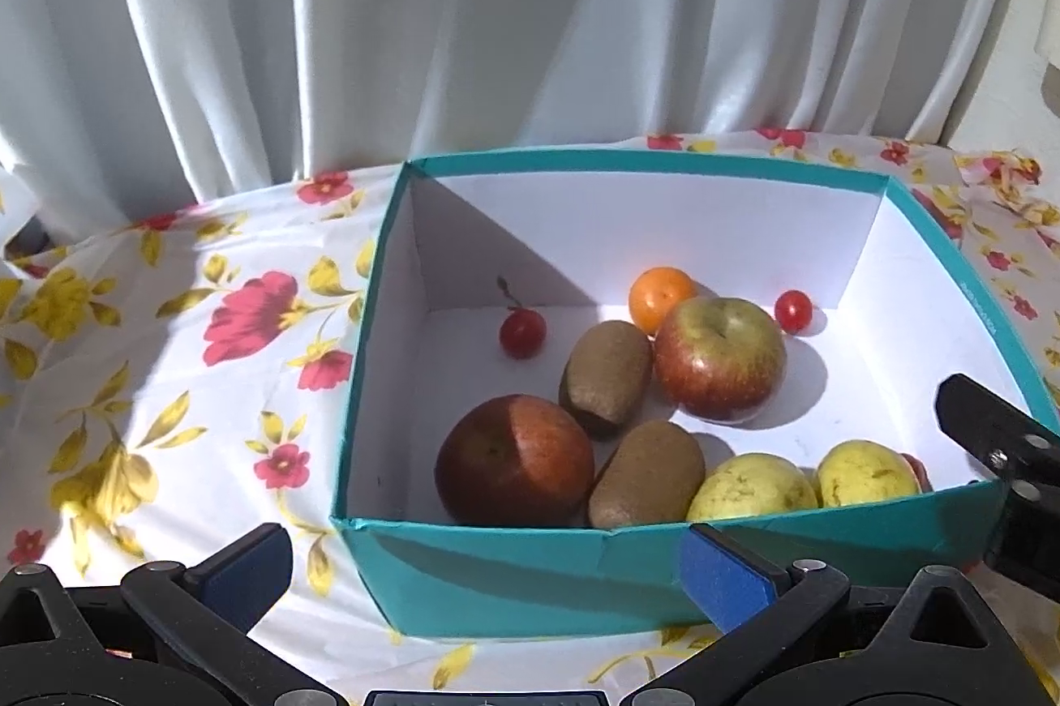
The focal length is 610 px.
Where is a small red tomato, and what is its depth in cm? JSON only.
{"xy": [795, 310], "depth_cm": 33.9}
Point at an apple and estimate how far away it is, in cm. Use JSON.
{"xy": [718, 349], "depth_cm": 27.3}
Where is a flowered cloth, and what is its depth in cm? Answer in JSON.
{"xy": [92, 408], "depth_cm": 34.4}
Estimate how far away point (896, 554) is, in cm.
19.0
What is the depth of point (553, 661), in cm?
23.6
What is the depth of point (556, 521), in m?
0.249
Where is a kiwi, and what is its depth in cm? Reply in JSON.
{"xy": [610, 364], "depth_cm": 29.8}
